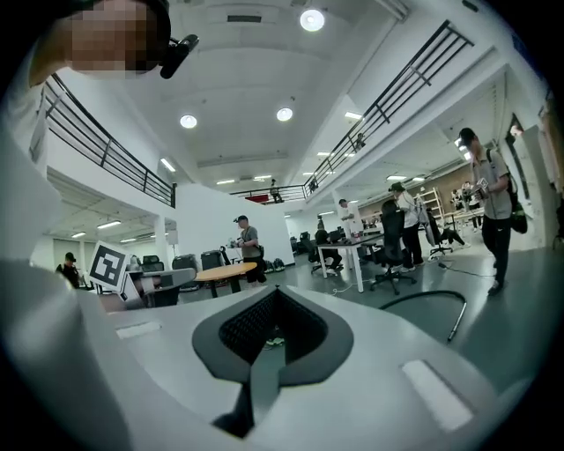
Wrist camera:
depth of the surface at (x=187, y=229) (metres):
3.83
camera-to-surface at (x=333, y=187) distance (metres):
4.29
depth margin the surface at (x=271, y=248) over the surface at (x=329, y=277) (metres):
1.75
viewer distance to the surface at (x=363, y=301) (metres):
1.37
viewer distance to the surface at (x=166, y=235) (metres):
3.18
